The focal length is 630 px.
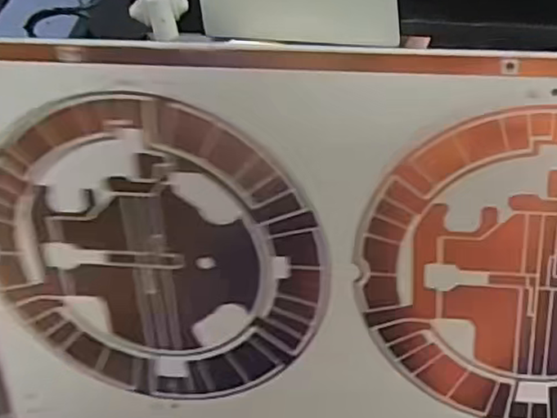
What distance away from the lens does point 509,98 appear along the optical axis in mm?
131

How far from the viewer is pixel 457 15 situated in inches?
41.30

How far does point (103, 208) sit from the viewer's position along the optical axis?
17.4 cm

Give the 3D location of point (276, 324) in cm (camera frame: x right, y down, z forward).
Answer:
(0.1, 2.9, 17.8)

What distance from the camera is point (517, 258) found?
0.493ft

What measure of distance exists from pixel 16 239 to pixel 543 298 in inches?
5.36

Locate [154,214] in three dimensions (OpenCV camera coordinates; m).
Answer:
(-0.029, 0.000, 0.171)

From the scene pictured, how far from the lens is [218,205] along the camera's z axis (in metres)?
0.16

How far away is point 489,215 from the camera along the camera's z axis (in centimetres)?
14.7

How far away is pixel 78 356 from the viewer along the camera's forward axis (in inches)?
8.03

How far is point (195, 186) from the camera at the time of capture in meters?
0.16

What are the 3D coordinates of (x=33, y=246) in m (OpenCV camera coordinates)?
(-0.061, 0.008, 0.185)

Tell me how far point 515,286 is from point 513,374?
2.7 cm

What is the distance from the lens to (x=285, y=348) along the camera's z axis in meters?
0.18
